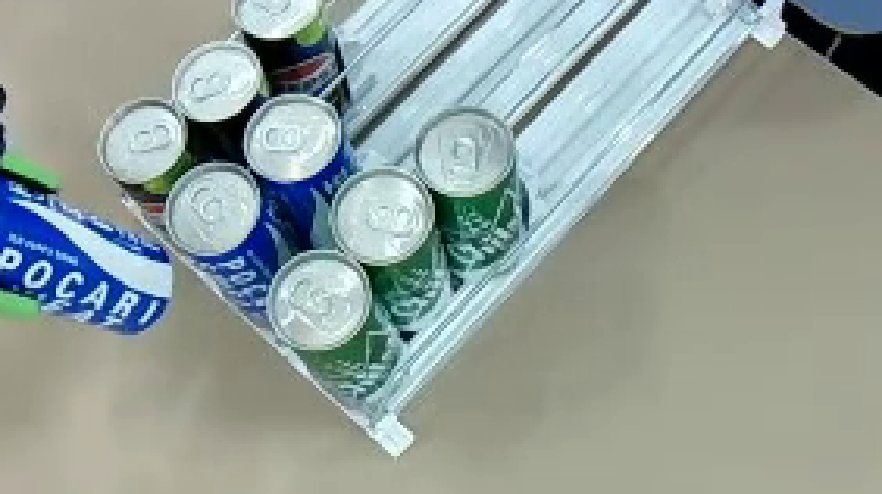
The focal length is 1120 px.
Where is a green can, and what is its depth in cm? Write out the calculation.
Location: (329, 320)
Edge pixels: (301, 355), (370, 292)
Size in the image = √((370 - 301)² + (355 - 292)²) = 93 px
True size ≈ 4.5 cm
Distance = focal length × true size / size in the image = 1120 × 4.5 / 93 = 54.2 cm
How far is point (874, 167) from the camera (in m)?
0.690
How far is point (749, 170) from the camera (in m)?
0.695
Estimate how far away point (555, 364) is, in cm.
66.7
